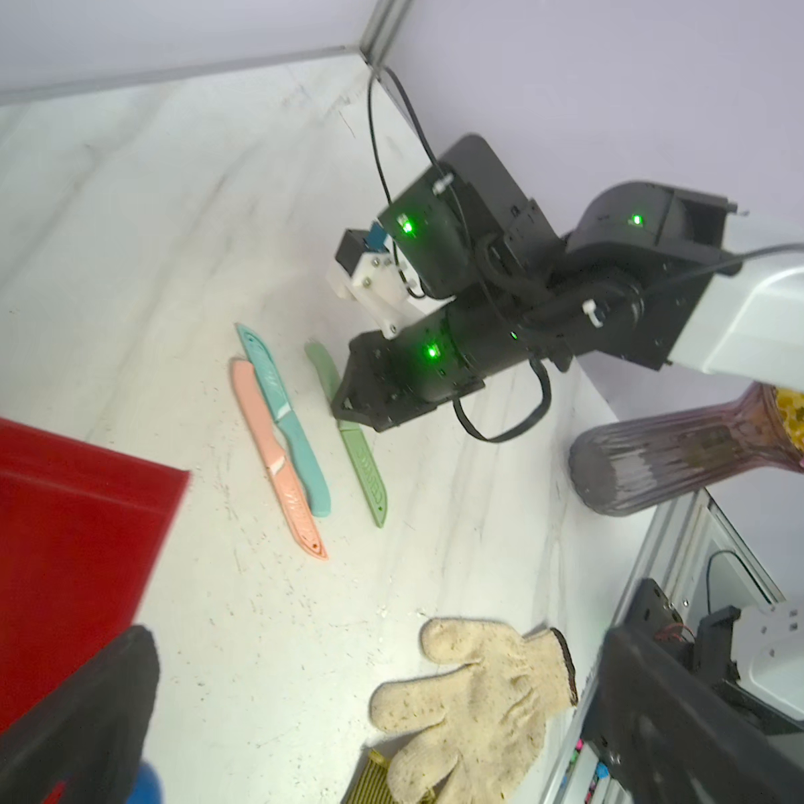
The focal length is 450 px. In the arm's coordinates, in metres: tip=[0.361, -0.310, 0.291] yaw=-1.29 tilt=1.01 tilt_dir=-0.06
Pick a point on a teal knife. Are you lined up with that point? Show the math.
Teal knife: pixel (268, 375)
Spot straight below the gripper: (203, 638)
Gap right in the image ≈ 0.020 m
Gap up in the image ≈ 0.192 m
Image right, in the arm's axes = (cos(yaw), sin(yaw)) = (cos(-1.29), sin(-1.29)) = (0.277, -0.961)
Image up, in the arm's axes = (-sin(yaw), cos(yaw)) = (0.961, 0.277)
Move = gap right × image right + gap up × image up = 0.020 × (0.277, -0.961) + 0.192 × (0.961, 0.277) = (0.190, 0.034) m
New position = tip + move = (0.361, -0.310) + (0.190, 0.034) = (0.551, -0.276) m
Distance to move = √(0.190² + 0.034²) = 0.193 m
Lined up (within 0.02 m)? 0.193 ≥ 0.02, so no
